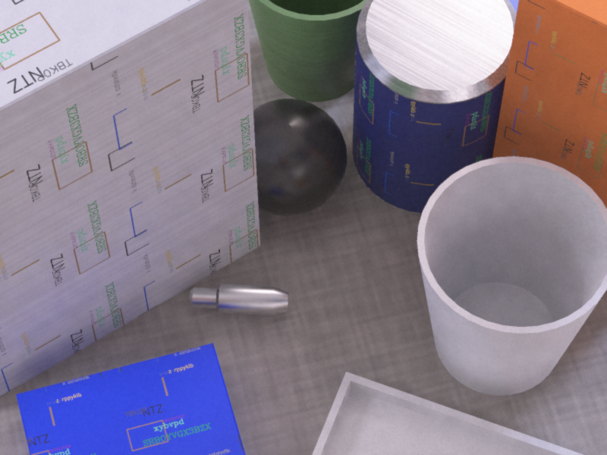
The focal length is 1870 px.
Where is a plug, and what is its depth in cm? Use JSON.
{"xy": [241, 299], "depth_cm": 88.1}
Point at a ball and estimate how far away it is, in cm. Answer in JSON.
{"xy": [297, 157], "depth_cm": 87.2}
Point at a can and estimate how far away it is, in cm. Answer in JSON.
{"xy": [427, 92], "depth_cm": 82.2}
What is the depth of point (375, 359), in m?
0.881
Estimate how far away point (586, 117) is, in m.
0.811
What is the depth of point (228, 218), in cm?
86.5
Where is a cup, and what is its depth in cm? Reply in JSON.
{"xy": [511, 269], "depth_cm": 88.5}
